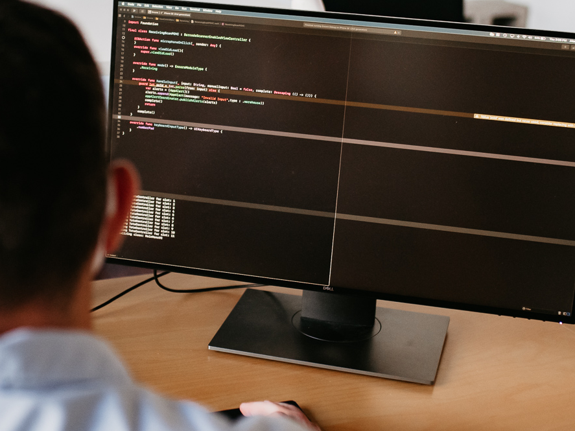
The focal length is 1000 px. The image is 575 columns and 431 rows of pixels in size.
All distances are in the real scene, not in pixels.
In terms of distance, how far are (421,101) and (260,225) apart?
26cm

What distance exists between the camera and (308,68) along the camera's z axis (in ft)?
4.17

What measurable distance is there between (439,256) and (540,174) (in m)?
0.16

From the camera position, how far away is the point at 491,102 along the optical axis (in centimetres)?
126

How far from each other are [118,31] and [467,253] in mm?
531

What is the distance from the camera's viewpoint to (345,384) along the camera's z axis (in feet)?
4.26

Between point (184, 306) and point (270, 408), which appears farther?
point (184, 306)

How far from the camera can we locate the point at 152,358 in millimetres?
1330

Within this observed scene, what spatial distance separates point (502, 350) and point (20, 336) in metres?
0.95

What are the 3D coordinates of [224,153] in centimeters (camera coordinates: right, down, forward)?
(-8, -8, 131)

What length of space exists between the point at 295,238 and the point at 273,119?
0.16 meters

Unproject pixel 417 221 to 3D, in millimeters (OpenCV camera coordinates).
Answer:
(165, 7, 1303)

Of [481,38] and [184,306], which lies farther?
[184,306]

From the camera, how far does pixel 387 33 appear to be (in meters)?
1.25

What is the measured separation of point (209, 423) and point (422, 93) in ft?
2.41

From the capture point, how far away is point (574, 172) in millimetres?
1272

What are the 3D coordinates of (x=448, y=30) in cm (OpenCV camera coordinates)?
(20, -23, 125)

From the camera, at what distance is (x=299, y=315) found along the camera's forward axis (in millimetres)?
1446

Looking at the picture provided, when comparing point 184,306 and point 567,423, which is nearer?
point 567,423

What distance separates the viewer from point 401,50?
4.12 ft

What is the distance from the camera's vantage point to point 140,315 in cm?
145
